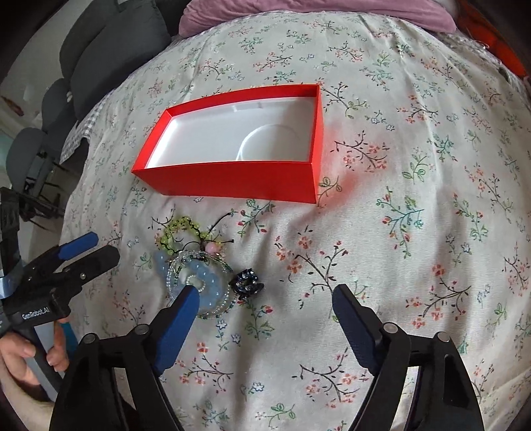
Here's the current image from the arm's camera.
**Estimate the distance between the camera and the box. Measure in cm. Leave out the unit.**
16.5

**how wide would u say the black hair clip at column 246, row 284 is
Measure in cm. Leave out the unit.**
2.2

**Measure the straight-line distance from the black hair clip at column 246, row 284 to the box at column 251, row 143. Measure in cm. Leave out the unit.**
11.9

